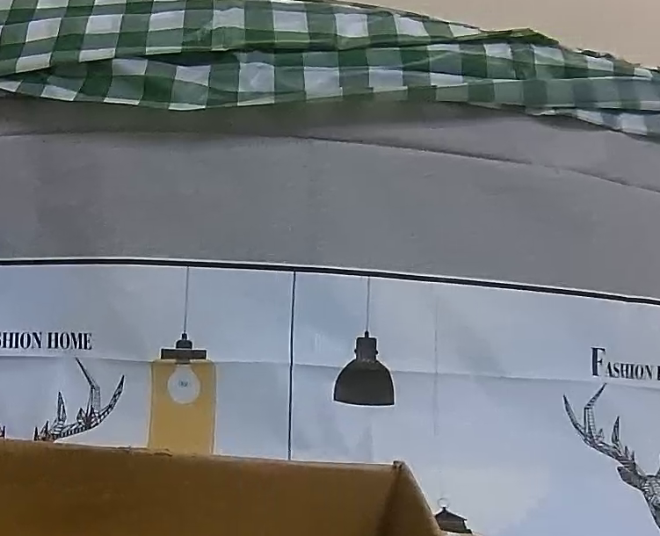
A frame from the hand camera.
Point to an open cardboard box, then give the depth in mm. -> <166, 512>, 340mm
